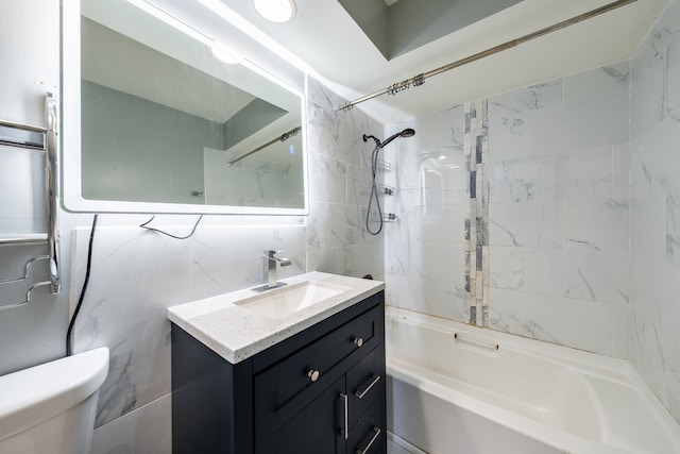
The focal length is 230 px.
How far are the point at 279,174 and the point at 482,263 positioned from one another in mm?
1557

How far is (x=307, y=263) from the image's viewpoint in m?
1.43

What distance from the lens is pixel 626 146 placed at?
1307 millimetres

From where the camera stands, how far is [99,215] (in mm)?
729

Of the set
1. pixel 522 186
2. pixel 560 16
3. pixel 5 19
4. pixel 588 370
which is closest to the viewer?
pixel 5 19

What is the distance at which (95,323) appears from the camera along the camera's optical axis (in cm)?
70

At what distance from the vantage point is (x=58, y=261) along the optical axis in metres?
0.63

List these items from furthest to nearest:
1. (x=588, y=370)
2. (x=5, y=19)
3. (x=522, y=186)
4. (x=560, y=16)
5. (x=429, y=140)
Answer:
(x=429, y=140) > (x=522, y=186) > (x=588, y=370) > (x=560, y=16) > (x=5, y=19)

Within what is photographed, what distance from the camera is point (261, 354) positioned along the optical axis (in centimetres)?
61

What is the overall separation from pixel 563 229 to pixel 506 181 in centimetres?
44

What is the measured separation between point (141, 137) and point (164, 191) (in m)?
0.20

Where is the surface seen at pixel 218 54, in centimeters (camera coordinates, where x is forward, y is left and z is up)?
(105, 55, 77)

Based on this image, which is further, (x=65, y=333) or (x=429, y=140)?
(x=429, y=140)

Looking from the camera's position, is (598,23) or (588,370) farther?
(588,370)

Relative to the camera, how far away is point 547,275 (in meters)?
1.52

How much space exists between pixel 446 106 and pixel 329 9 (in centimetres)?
122

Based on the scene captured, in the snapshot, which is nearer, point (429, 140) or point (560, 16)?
point (560, 16)

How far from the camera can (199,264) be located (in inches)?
36.8

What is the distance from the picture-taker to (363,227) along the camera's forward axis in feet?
6.27

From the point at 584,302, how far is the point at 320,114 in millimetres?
2011

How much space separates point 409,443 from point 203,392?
4.06ft

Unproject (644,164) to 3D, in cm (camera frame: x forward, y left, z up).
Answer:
(116, -151, 31)

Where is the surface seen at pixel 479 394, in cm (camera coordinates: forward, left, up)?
(156, -93, -112)
